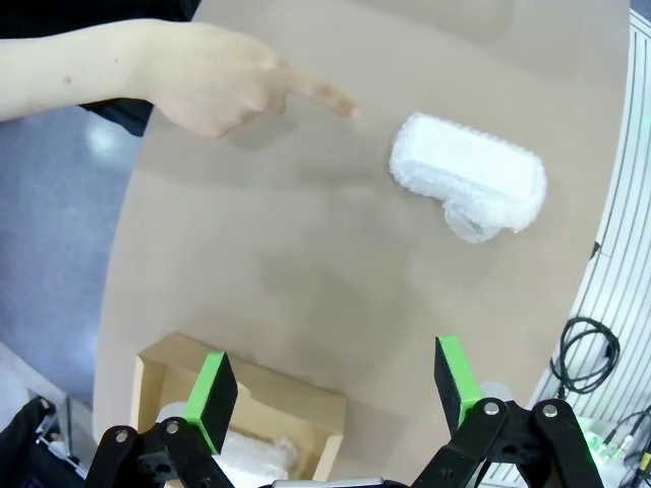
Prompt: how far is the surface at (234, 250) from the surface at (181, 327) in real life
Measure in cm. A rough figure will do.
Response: approx 13 cm

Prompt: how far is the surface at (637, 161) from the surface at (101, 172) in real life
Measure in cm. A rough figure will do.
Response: approx 189 cm

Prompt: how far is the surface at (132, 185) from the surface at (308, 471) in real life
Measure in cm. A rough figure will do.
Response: approx 45 cm

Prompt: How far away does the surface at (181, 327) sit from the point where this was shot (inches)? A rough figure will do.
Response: Roughly 18 in from the viewpoint.

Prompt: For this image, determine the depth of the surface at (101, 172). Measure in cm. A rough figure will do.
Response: Around 146 cm.

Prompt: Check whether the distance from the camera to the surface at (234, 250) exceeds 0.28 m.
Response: Yes.

